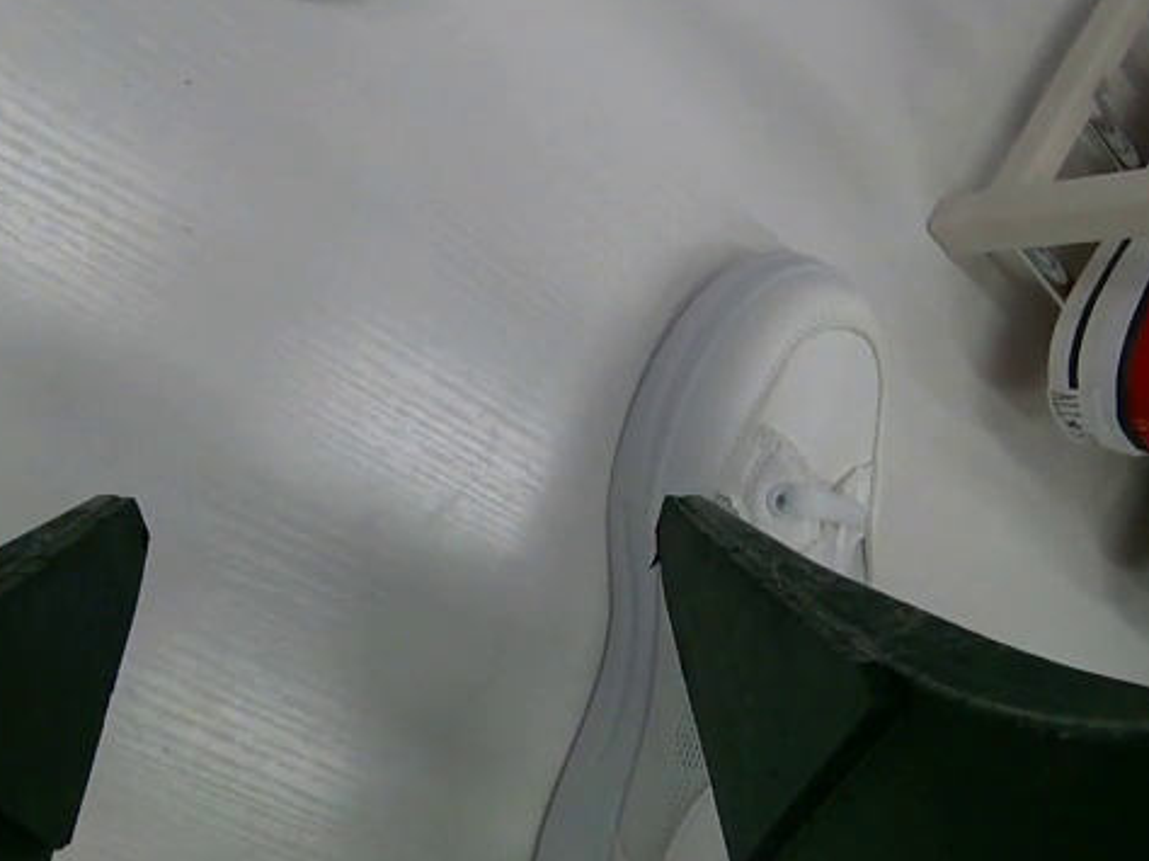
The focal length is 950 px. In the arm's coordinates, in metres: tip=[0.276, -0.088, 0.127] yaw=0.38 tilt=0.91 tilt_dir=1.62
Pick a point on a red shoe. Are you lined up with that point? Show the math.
Red shoe: pixel (1125, 360)
Where the gripper would land if it went straight down: (243, 451)
Error right in the image ≈ 0.278 m
Error up in the image ≈ 0.024 m
Image right, in the arm's axes = (cos(yaw), sin(yaw)) = (cos(0.38), sin(0.38)) = (0.929, 0.371)
Image up, in the arm's axes = (-sin(yaw), cos(yaw)) = (-0.371, 0.929)
Move = error right · image right + error up · image up = 0.278 · (0.929, 0.371) + 0.024 · (-0.371, 0.929) = (0.249, 0.125) m
New position = tip + move = (0.276, -0.088) + (0.249, 0.125) = (0.525, 0.037) m
Length of the move = √(0.249² + 0.125²) = 0.279 m
Lined up (within 0.02 m)? 0.279 ≥ 0.02, so no
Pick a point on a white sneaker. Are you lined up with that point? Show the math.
White sneaker: pixel (755, 415)
Where the gripper would land if it went straight down: (243, 451)
Error right in the image ≈ 0.137 m
Error up in the image ≈ 0.008 m
Image right, in the arm's axes = (cos(yaw), sin(yaw)) = (cos(0.38), sin(0.38)) = (0.929, 0.371)
Image up, in the arm's axes = (-sin(yaw), cos(yaw)) = (-0.371, 0.929)
Move = error right · image right + error up · image up = 0.137 · (0.929, 0.371) + 0.008 · (-0.371, 0.929) = (0.124, 0.058) m
New position = tip + move = (0.276, -0.088) + (0.124, 0.058) = (0.400, -0.030) m
Length of the move = √(0.124² + 0.058²) = 0.137 m
Lined up (within 0.02 m)? 0.137 ≥ 0.02, so no
